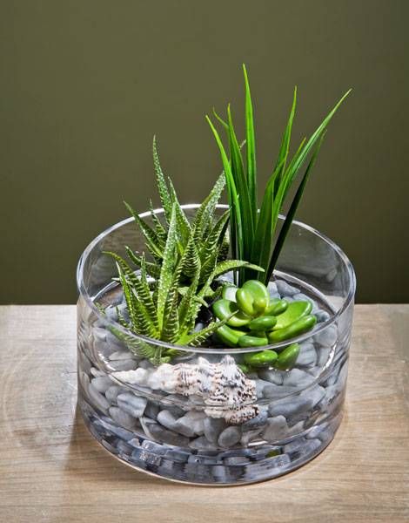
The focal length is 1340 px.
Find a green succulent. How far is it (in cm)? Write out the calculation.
Position in the image: (278, 187)
Opposite edges: (251, 276), (295, 90)
Span in the image = sqrt((295 - 251)^2 + (276 - 90)^2) = 191 px
Actual span ≈ 13.6 cm
Distance = focal length * actual span / span in the image = 1340 * 13.6 / 191 = 95.4 cm
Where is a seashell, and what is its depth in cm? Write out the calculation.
Position in the image: (205, 386)
Opposite edges: (115, 372), (256, 398)
Span in the image = sqrt((256 - 115)^2 + (398 - 372)^2) = 143 px
Actual span ≈ 9.3 cm
Distance = focal length * actual span / span in the image = 1340 * 9.3 / 143 = 87.1 cm
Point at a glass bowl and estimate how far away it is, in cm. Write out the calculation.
Position in the image: (211, 380)
Opposite edges: (80, 385), (346, 362)
Span in the image = sqrt((346 - 80)^2 + (385 - 362)^2) = 267 px
Actual span ≈ 18.1 cm
Distance = focal length * actual span / span in the image = 1340 * 18.1 / 267 = 90.8 cm
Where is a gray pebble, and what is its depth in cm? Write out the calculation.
Position in the image: (291, 405)
Opposite edges: (268, 410), (312, 400)
Span in the image = sqrt((312 - 268)^2 + (410 - 400)^2) = 45 px
Actual span ≈ 3.0 cm
Distance = focal length * actual span / span in the image = 1340 * 3.0 / 45 = 89.3 cm
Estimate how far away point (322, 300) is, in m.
1.004
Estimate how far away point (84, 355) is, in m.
0.930
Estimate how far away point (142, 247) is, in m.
1.012
